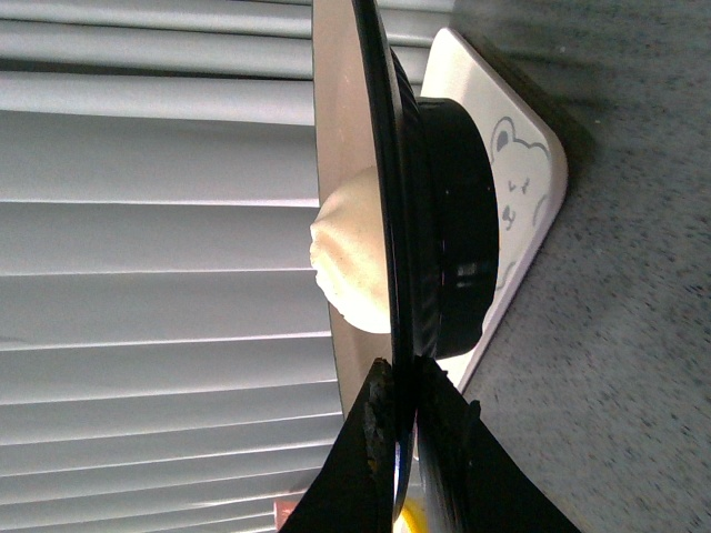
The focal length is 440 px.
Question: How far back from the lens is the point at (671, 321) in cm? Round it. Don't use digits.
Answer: Eighteen centimetres

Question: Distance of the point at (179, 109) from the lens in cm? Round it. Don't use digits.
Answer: Forty-three centimetres

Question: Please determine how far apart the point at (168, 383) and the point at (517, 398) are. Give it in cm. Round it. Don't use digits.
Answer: Sixty-four centimetres

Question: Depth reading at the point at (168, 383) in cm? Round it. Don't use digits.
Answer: Seventy-five centimetres

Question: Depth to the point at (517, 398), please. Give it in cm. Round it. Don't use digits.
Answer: Twenty-nine centimetres

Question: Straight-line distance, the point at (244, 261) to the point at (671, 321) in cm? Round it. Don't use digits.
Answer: Fifty centimetres

